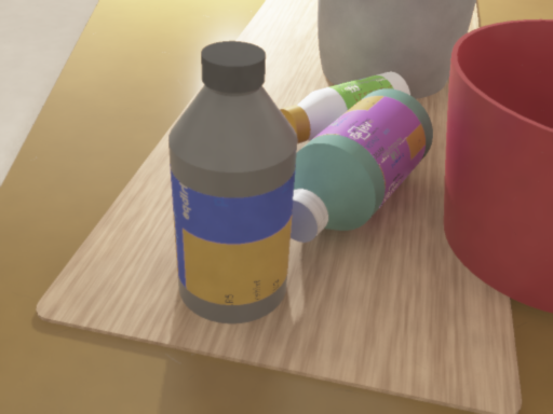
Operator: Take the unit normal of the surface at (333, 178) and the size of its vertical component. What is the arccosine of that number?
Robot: 41°.
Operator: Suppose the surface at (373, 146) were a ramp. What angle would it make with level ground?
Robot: 31°.
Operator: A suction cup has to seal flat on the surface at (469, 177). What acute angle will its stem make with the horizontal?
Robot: 10°.
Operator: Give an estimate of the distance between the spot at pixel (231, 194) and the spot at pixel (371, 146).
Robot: 13 cm.
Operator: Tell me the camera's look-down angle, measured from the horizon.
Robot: 37°.
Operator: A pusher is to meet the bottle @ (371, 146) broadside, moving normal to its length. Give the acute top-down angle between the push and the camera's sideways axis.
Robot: 31°.
